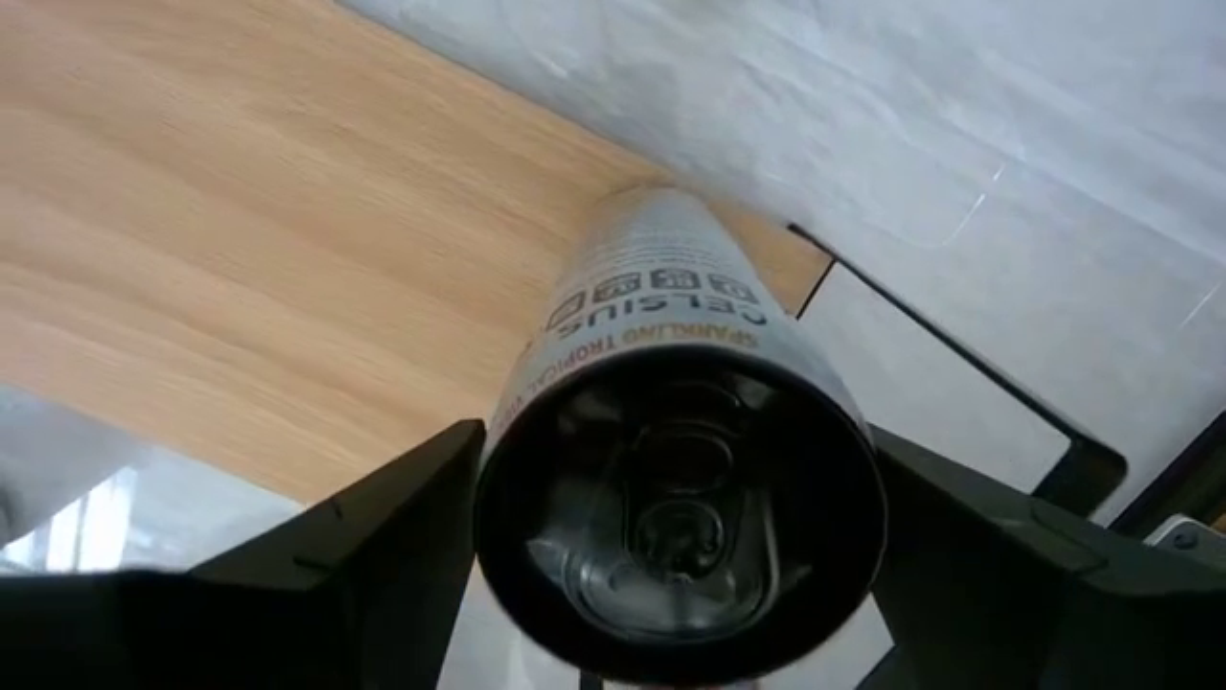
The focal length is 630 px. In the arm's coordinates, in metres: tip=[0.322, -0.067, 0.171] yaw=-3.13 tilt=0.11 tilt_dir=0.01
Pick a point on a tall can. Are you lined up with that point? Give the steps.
Tall can: pixel (682, 501)
Spot straight below the gripper: (675, 449)
Error right in the image ≈ 0.001 m
Error up in the image ≈ 0.007 m, after correcting for the viewing angle (in raw pixels, the point is below the landing spot)
Image right, in the arm's axes = (cos(yaw), sin(yaw)) = (cos(-3.13), sin(-3.13)) = (-1.000, -0.012)
Image up, in the arm's axes = (-sin(yaw), cos(yaw)) = (0.012, -1.000)
Move = error right × image right + error up × image up = 0.001 × (-1.000, -0.012) + 0.007 × (0.012, -1.000) = (-0.001, -0.007) m
Target = tip + move = (0.322, -0.067) + (-0.001, -0.007) = (0.321, -0.074) m
Distance to move = √((-0.001)² + (-0.007)²) = 0.007 m
Lined up (within 0.02 m)? 0.007 < 0.02, so yes
